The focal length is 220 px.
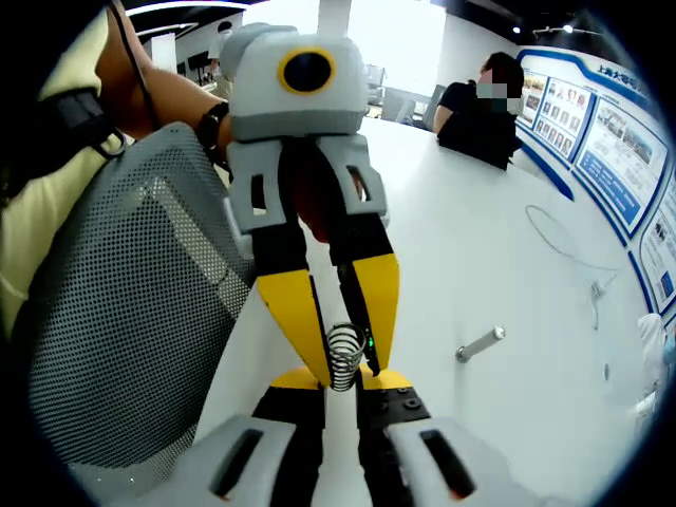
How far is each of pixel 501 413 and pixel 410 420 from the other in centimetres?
17.1

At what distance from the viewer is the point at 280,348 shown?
0.170 meters

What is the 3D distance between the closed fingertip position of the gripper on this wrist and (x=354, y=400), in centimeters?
5.2

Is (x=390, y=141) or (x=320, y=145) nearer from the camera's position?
(x=320, y=145)

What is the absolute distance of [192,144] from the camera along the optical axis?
135 mm

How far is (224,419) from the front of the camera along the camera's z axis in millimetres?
124

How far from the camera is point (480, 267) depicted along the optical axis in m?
0.242

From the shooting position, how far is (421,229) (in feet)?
0.896

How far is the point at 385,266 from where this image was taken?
9.2 centimetres

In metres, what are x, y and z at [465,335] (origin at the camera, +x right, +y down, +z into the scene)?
(0.121, 0.073, 0.186)

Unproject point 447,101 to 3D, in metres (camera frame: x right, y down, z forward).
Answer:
(0.432, -0.650, 0.664)

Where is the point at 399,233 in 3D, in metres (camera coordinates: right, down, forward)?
(0.071, -0.033, 0.264)

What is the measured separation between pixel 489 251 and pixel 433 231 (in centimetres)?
9.0

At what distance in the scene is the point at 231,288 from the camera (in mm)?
211

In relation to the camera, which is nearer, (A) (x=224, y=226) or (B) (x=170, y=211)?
(B) (x=170, y=211)

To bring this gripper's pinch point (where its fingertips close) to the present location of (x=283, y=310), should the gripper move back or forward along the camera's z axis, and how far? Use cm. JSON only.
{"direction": "back", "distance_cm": 4.6}

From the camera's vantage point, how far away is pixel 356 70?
8.0 cm

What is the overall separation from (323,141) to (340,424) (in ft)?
0.633

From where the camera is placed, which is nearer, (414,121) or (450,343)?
(450,343)

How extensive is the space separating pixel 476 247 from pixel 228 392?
1.068 ft

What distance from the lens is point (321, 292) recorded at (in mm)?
206

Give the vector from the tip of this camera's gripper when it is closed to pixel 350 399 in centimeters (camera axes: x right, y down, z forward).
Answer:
(0.2, 4.5, 2.2)

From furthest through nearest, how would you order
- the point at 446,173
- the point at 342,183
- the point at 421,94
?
the point at 421,94 > the point at 446,173 > the point at 342,183

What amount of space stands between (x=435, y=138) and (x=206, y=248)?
2.084 feet

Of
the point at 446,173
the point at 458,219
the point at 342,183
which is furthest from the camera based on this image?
the point at 446,173

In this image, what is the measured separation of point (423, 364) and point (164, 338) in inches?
8.72

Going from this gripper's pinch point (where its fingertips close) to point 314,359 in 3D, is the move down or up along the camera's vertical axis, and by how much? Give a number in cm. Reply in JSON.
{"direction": "up", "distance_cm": 2.5}
